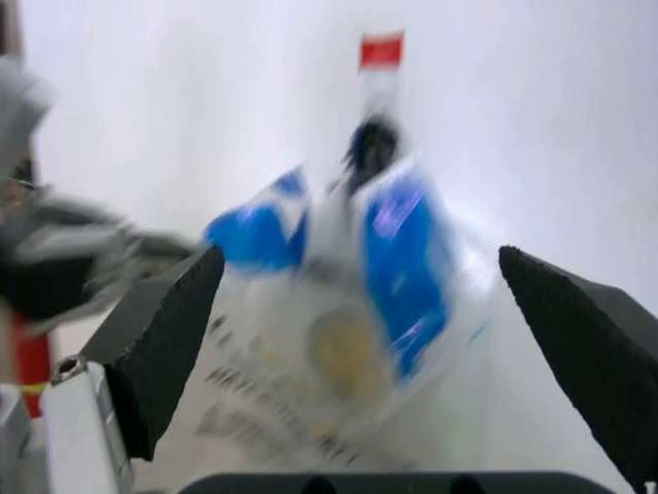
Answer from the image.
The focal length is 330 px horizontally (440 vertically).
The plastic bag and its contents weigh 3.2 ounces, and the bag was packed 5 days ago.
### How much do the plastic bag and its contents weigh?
3.2 ounces

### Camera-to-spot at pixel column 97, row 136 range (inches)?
25.1 in.

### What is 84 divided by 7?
84 divided by 7 is 12.

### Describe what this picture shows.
A blurry view past two dark gripper jaws shows a see-through plastic bag with blue parts and printed writing on a pale surface, with some grey and black equipment at the left.

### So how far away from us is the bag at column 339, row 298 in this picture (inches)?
17.1 in.

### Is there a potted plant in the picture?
No, there isn't one.

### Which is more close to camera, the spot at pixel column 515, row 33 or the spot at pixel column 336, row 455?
The spot at pixel column 515, row 33.

